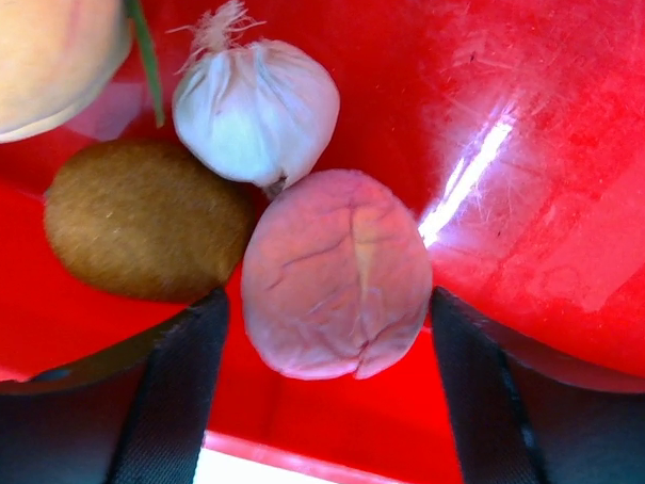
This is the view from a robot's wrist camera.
Compute the depth of the spot at column 632, row 251 in camera coordinates.
Answer: Approximately 16.5 centimeters.
Looking at this photo, what's the depth of the red tray at column 543, row 178?
Answer: Approximately 15.2 centimeters.
What is the distance between the camera and the peach at column 47, row 50?
Answer: Approximately 9.1 centimeters.
What is the depth value of the spot at column 609, row 110?
Answer: Approximately 13.7 centimeters.
the depth at the white garlic bulb at column 256, row 108?
Answer: Approximately 11.1 centimeters.
What's the depth of the pink fruit at column 335, row 275 in this frame?
Answer: Approximately 11.7 centimeters.
